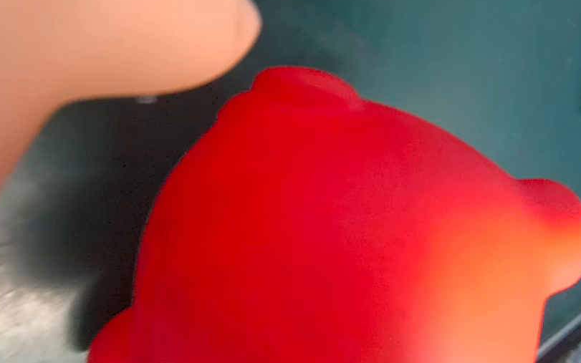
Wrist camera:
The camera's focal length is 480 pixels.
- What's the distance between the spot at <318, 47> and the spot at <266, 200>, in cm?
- 9.3 cm
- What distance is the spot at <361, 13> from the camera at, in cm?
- 18.4 cm
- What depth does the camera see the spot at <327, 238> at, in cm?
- 9.5 cm
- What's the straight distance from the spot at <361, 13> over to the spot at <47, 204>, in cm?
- 12.7 cm
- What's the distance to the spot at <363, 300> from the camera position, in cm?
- 9.2 cm
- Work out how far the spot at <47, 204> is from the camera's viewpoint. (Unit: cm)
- 13.0 cm
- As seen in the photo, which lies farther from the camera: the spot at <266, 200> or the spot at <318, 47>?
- The spot at <318, 47>
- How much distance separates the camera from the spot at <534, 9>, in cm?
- 25.9 cm
